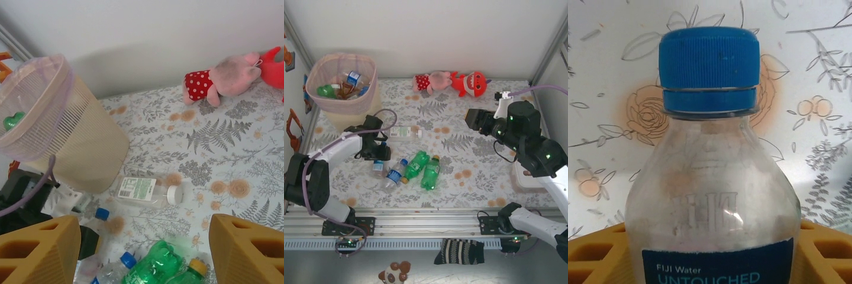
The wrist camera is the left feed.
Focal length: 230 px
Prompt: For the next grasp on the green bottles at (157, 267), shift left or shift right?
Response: It's right for the green bottles at (157, 267).

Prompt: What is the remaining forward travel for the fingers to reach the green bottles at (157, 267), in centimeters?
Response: The green bottles at (157, 267) is 19.7cm ahead.

